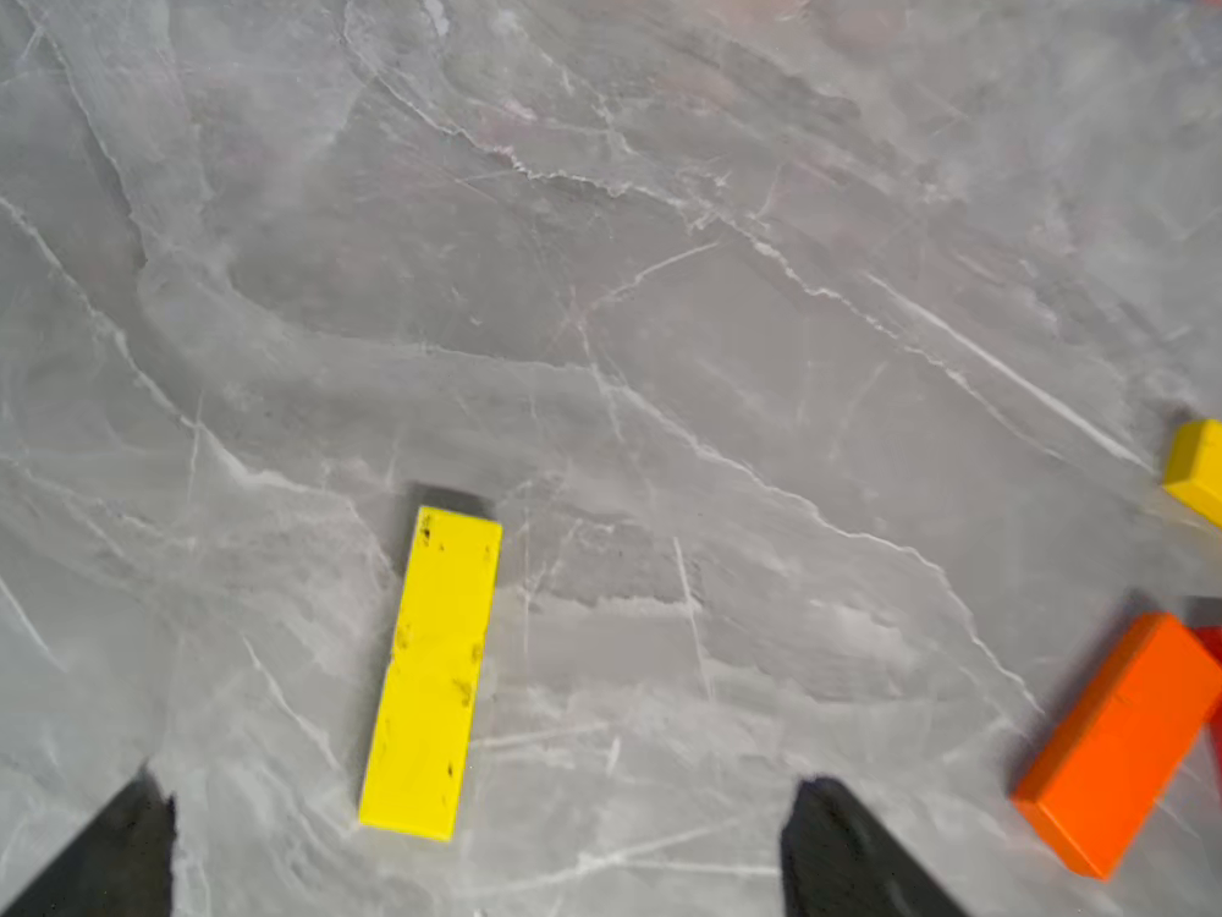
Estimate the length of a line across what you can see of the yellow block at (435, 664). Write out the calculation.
Real size ≈ 2.9 cm
Opposite edges: (388, 656), (480, 672)
Size in the image = sqrt((480 - 388)^2 + (672 - 656)^2) = 93 px
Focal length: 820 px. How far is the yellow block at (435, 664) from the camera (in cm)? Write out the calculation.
Depth = focal length * real size / size in the image = 820 * 2.9 / 93 = 25.6 cm
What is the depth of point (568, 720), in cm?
26.8
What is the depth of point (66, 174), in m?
0.311
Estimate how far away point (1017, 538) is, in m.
0.313
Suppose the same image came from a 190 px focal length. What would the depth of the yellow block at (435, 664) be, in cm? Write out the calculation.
Depth = focal length * real size / size in the image = 190 * 2.9 / 93 = 5.9 cm
